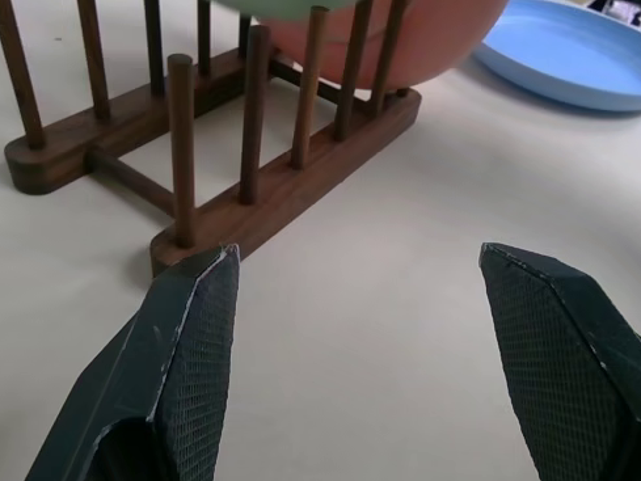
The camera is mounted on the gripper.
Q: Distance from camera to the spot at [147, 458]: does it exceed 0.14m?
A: No.
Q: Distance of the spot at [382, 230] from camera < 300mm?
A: Yes.
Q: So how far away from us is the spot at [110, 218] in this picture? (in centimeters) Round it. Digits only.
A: 23
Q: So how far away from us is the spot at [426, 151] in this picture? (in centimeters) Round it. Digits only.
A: 32
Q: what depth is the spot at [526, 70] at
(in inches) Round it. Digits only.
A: 15
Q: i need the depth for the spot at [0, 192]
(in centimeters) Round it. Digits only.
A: 23
